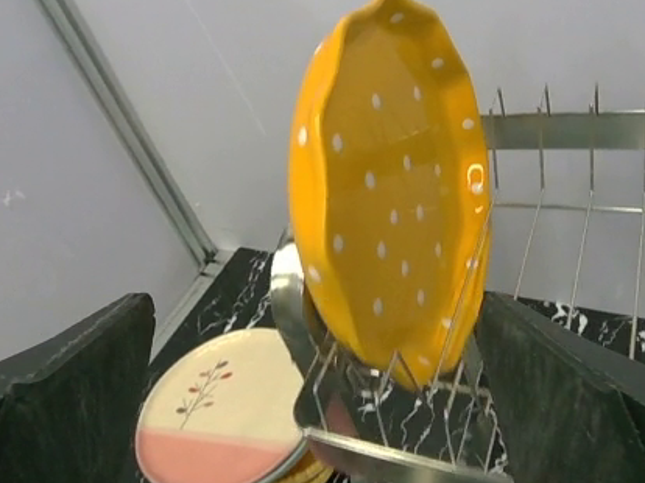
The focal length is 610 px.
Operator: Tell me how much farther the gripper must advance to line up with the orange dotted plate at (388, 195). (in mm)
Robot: 128
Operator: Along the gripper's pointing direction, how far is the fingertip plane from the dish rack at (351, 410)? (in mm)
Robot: 45
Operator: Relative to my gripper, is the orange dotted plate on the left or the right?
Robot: right
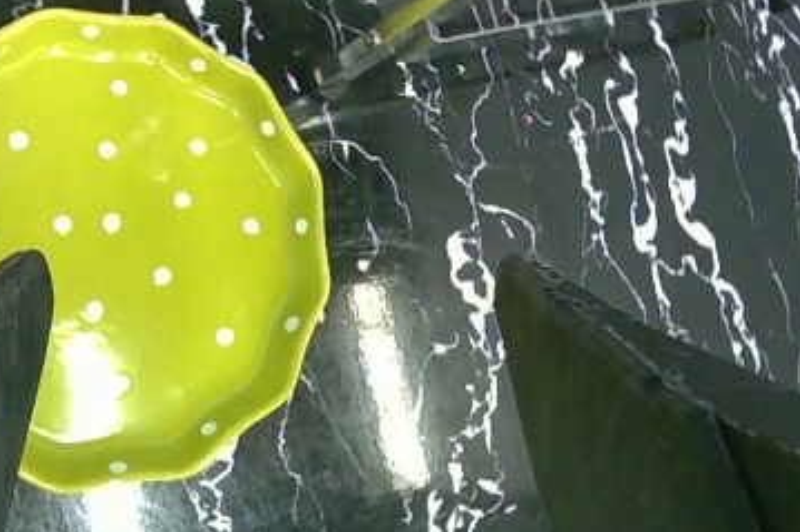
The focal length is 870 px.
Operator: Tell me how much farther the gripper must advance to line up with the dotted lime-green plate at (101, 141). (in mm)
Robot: 164
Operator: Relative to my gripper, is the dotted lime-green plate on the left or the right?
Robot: left
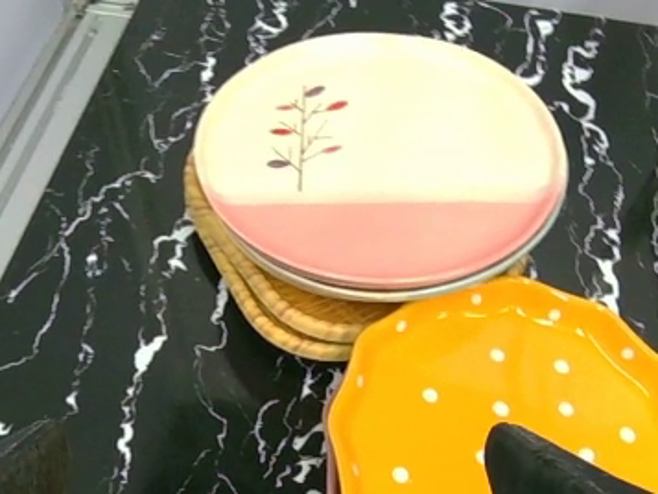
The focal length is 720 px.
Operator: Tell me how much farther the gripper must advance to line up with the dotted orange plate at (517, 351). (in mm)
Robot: 176
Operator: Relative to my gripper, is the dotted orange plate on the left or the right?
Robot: right
